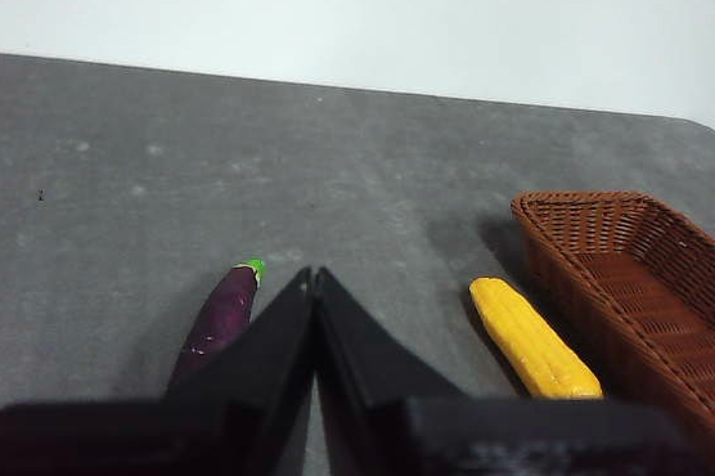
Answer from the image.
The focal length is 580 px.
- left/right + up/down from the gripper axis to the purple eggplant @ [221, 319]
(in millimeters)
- 57 mm to the left / 144 mm down
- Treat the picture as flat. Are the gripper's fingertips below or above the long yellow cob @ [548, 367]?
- above
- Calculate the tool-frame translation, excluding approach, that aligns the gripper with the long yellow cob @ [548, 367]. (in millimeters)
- 156 mm to the right / 187 mm down
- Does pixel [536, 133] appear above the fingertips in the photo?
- yes
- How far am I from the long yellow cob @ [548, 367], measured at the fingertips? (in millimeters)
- around 317 mm
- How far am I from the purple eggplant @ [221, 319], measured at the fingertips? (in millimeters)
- around 249 mm
